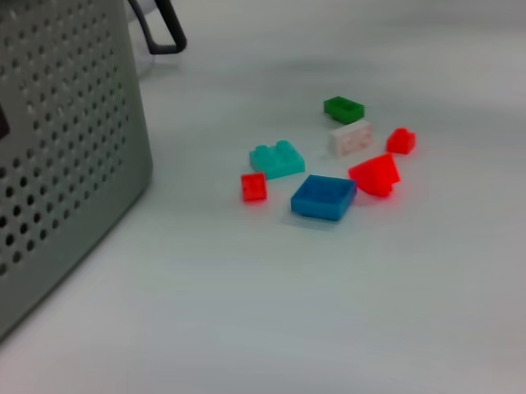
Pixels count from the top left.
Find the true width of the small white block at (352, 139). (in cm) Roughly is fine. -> 2
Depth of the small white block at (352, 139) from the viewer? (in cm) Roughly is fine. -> 43
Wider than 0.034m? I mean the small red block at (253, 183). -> No.
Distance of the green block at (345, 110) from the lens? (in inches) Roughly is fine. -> 18
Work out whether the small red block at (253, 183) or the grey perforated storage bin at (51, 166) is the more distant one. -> small red block
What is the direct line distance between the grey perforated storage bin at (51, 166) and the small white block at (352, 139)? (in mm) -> 216
